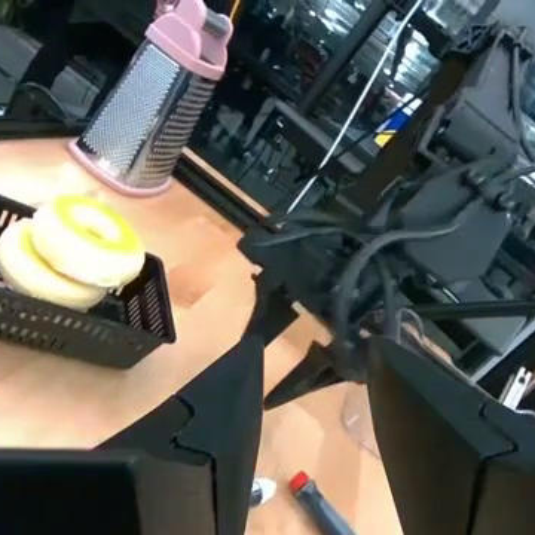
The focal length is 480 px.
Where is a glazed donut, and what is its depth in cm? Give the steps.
Position in the image: (31, 277)
Endpoints: (2, 237), (83, 311)
Size in pixels = √((83 - 2)² + (311 - 237)²) = 110 px
Physical size ≈ 7.5 cm
Depth = focal length × physical size / size in pixels = 480 × 7.5 / 110 = 32.7 cm
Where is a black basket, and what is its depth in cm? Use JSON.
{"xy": [110, 335], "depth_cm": 35.0}
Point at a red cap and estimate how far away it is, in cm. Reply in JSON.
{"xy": [299, 480], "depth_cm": 39.7}
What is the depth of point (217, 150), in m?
3.836
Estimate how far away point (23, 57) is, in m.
3.370
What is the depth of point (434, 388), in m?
0.078
